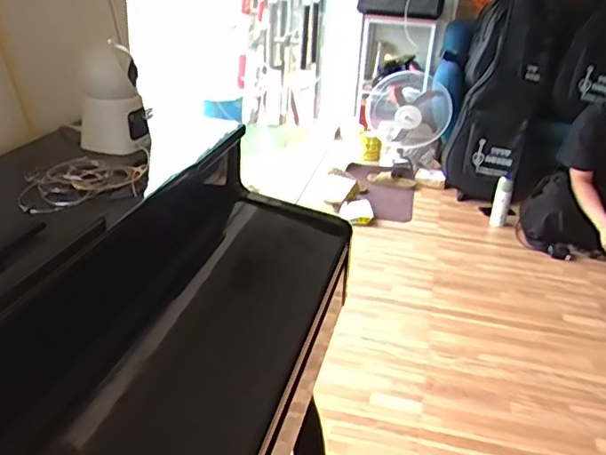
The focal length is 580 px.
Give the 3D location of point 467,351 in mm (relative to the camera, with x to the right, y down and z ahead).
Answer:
(502, 378, 1782)

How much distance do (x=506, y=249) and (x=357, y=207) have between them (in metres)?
0.629

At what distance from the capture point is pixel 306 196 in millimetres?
2897

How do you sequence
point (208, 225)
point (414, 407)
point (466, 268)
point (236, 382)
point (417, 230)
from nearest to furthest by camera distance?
point (208, 225) → point (236, 382) → point (414, 407) → point (466, 268) → point (417, 230)

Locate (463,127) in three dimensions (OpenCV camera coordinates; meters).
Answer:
(0.698, -0.435, 2.546)

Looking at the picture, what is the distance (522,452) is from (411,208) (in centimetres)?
130.4

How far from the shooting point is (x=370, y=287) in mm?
2082

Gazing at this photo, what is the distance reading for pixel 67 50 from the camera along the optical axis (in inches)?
31.86

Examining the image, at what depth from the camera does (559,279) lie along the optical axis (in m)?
2.077

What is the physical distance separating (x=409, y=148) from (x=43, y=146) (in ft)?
7.435

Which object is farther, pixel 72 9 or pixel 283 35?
pixel 283 35

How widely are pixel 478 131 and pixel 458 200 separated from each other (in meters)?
0.318

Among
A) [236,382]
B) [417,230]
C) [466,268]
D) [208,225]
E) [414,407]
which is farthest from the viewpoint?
[417,230]

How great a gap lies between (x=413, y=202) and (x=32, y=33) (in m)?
2.044

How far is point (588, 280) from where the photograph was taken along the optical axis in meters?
2.078

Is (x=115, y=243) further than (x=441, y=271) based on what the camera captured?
No

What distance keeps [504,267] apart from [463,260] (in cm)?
14.6

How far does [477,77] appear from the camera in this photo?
2628mm

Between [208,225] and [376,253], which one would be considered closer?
[208,225]

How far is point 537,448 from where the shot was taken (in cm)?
147.8

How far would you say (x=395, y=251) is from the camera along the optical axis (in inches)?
91.07

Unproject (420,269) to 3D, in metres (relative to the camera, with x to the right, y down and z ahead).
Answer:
(0.440, 0.158, 2.182)

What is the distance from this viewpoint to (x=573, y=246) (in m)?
2.193
